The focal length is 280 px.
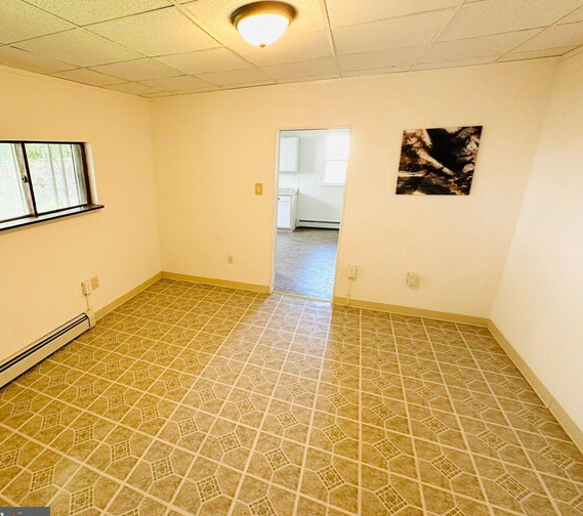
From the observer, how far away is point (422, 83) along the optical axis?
255cm

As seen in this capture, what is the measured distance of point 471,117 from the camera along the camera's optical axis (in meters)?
2.54

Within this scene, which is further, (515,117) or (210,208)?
(210,208)

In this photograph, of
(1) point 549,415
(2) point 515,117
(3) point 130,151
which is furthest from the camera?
(3) point 130,151

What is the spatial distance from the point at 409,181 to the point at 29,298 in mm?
3626

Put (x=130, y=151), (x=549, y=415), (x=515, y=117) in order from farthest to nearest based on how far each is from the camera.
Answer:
(x=130, y=151), (x=515, y=117), (x=549, y=415)

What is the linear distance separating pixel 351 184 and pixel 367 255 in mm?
818

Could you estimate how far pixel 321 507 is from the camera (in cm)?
145

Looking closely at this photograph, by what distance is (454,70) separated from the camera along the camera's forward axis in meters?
2.45

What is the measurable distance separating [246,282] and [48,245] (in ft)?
6.89

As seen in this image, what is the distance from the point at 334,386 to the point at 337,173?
5.67 metres

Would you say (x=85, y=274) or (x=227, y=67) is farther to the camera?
(x=85, y=274)

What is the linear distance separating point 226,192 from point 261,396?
7.80 feet

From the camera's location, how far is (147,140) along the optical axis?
3404 mm

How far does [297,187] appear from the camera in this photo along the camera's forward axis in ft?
23.3

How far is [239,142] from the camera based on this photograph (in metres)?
3.22

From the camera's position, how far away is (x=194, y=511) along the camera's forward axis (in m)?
1.41

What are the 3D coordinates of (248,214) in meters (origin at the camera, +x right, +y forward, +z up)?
(-0.55, 3.46, 0.56)

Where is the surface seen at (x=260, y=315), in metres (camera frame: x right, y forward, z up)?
(-0.35, 3.17, -0.65)

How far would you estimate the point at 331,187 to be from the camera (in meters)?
6.94

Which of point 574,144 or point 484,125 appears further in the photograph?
point 484,125

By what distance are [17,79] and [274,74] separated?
202 centimetres

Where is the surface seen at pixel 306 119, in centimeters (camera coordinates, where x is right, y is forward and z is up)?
(16, 293, 151)
